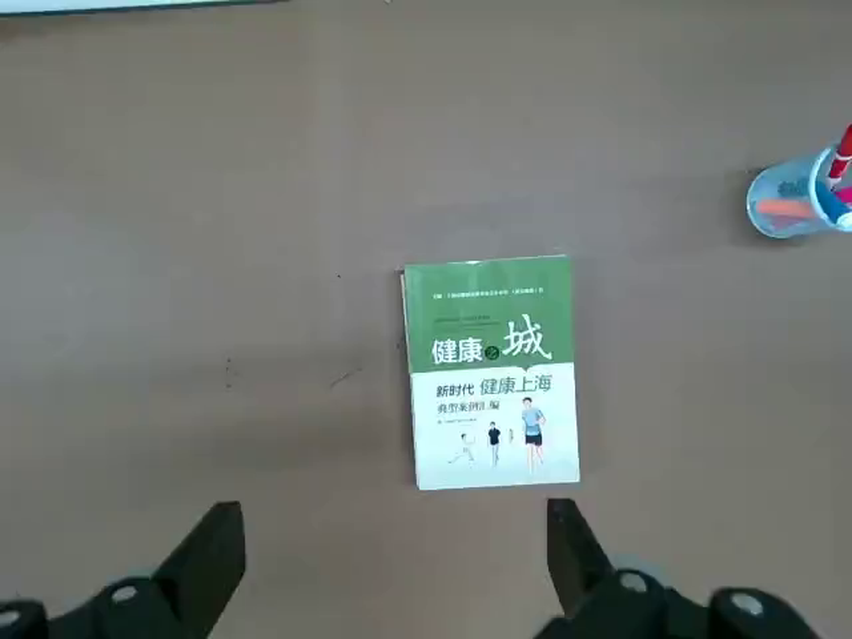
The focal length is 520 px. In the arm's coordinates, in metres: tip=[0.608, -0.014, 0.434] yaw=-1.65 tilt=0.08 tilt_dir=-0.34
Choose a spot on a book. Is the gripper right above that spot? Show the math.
Book: at (489, 338)
Going straight down, the gripper lands at: (413, 360)
Offset right in the image: about 0.080 m
Offset up in the image: about 0.021 m
Image right, in the arm's axes = (cos(yaw), sin(yaw)) = (cos(-1.65), sin(-1.65)) = (-0.079, -0.997)
Image up, in the arm's axes = (-sin(yaw), cos(yaw)) = (0.997, -0.079)
Move = offset right * image right + offset up * image up = 0.080 * (-0.079, -0.997) + 0.021 * (0.997, -0.079) = (0.015, -0.081) m
Target = tip + move = (0.608, -0.014) + (0.015, -0.081) = (0.623, -0.095) m
Distance to move = sqrt(0.015^2 + (-0.081)^2) = 0.082 m
Lined up (within 0.02 m)? 0.082 >= 0.02, so no
